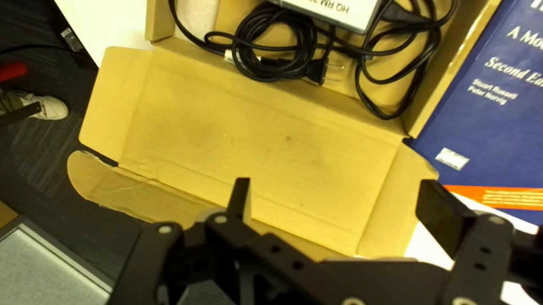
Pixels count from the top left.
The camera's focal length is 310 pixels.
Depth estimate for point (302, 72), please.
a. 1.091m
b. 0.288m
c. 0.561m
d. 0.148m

b.

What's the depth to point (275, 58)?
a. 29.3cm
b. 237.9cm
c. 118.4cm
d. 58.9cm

a.

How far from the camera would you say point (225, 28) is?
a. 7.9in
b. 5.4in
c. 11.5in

c.

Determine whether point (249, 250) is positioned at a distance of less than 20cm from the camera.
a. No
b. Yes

b.

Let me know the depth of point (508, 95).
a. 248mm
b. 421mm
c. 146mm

a.

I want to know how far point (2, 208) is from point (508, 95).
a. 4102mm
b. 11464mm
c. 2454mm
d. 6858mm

c.

